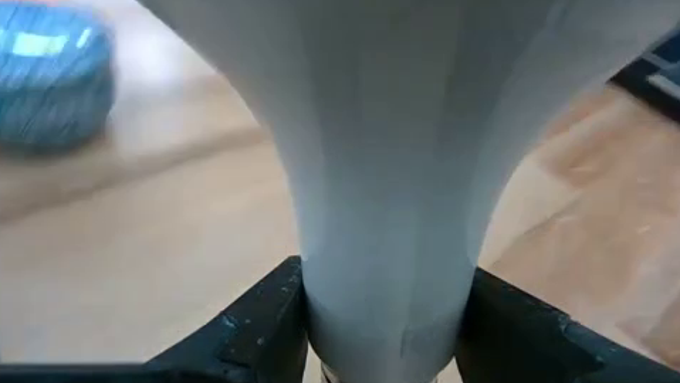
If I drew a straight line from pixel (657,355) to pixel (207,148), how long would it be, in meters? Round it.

Around 0.24 m.

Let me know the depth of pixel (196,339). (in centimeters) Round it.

Somewhere near 7 cm.

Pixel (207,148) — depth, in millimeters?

The camera is 228 mm from pixel (207,148).

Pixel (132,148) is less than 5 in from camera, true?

no

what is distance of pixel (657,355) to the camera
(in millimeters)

222 mm, roughly.

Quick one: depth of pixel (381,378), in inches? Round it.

It's 3 in away.

